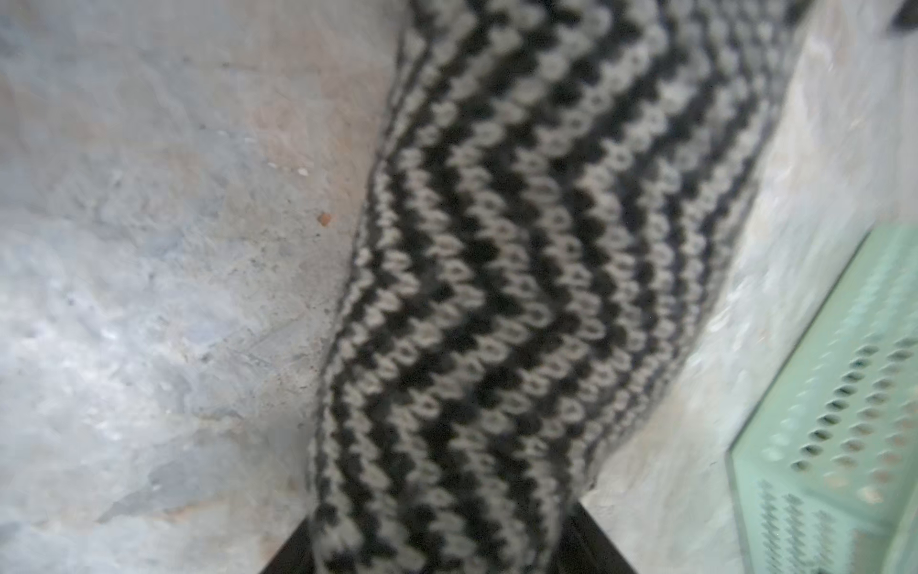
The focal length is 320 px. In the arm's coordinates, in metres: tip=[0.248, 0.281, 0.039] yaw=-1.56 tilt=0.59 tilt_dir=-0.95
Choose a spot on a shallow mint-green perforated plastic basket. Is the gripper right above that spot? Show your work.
Shallow mint-green perforated plastic basket: at (824, 451)
Going straight down, the gripper lands at: (420, 435)
Offset right in the picture ~ 0.284 m
Offset up in the picture ~ -0.066 m
Picture right, in the arm's axes = (cos(yaw), sin(yaw)) = (cos(-1.56), sin(-1.56)) = (0.011, -1.000)
Picture up, in the arm's axes = (-sin(yaw), cos(yaw)) = (1.000, 0.011)
Move = offset right * picture right + offset up * picture up = 0.284 * (0.011, -1.000) + (-0.066) * (1.000, 0.011) = (-0.063, -0.285) m
Goal = tip + move = (0.248, 0.281) + (-0.063, -0.285) = (0.185, -0.004) m
Length of the move = sqrt((-0.063)**2 + (-0.285)**2) = 0.292 m
Lined up (within 0.02 m)? 0.292 >= 0.02, so no
